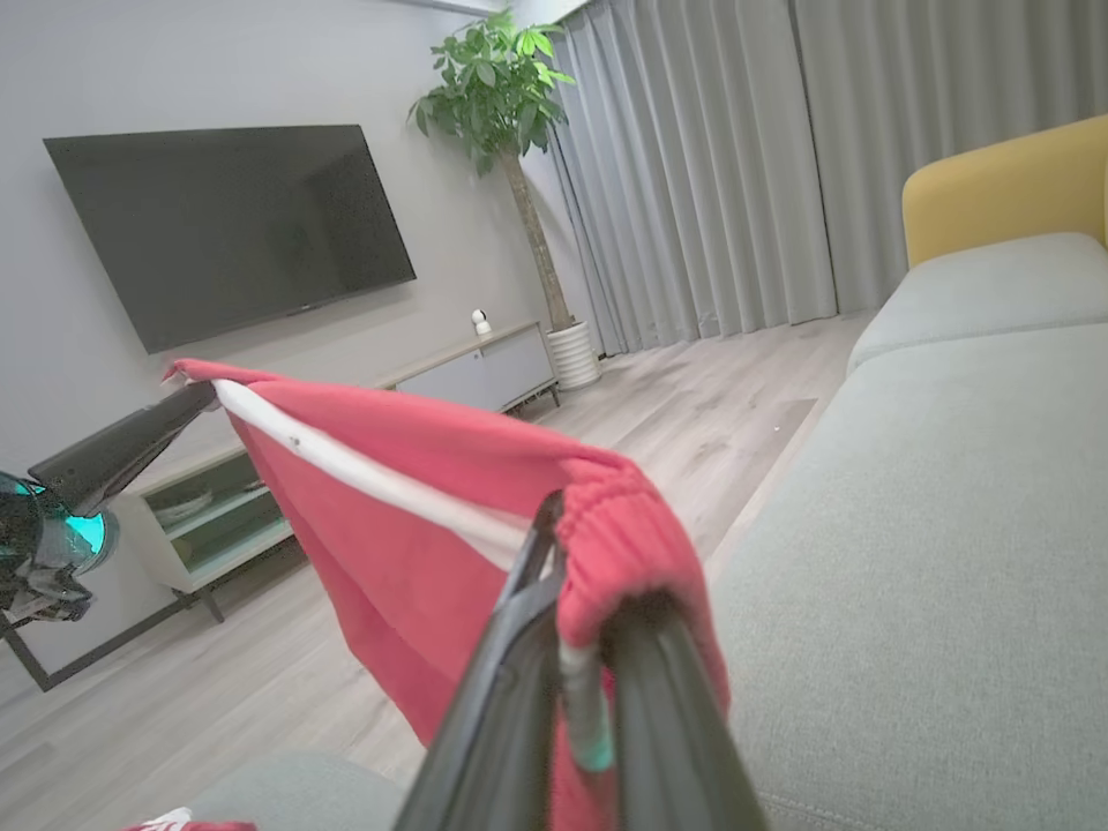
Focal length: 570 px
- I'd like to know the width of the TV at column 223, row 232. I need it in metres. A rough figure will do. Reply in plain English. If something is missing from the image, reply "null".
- It measures about 0.7 meters.
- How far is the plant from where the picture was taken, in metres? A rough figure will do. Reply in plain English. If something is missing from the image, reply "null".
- 3.0 meters from the camera.
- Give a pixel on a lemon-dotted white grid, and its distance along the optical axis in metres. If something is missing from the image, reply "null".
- null
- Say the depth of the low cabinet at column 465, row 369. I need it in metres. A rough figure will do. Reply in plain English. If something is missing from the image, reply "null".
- Roughly 2.7 meters from the viewpoint.
